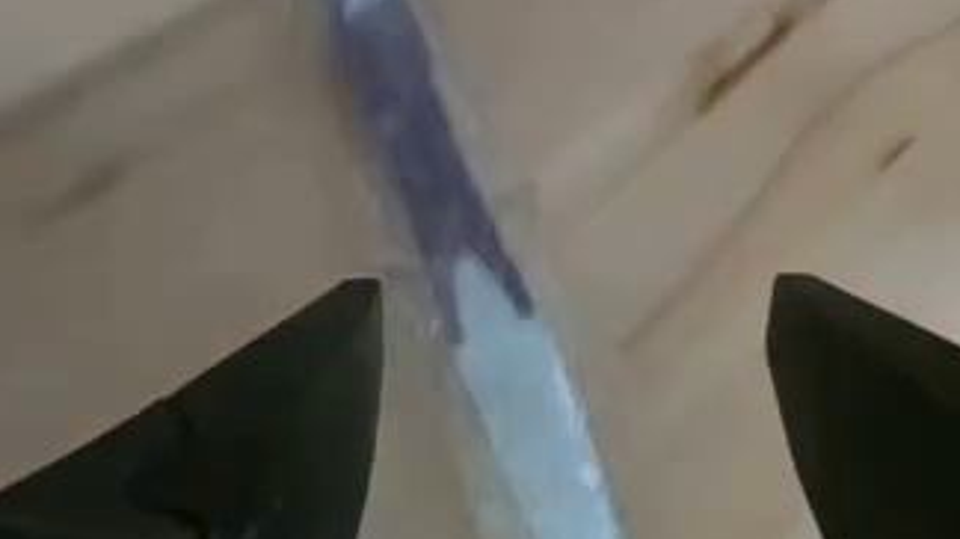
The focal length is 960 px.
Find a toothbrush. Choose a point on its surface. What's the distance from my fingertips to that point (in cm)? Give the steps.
Where the fingertips would meet: at (589, 318), depth ≈ 11.0 cm
Toothbrush: at (511, 365), depth ≈ 14.8 cm
Ahead = object depth − fingertip depth = 14.8 − 11.0 = 3.8 cm
Right of the fingertips ≈ -0.9 cm
Down from the fingertips ≈ 1.4 cm
Distance = √(ahead² + right² + down²) = √(3.8² + (-0.9)² + 1.4²) = 4.1 cm
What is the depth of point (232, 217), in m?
0.13
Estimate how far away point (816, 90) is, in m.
0.18
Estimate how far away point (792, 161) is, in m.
0.18
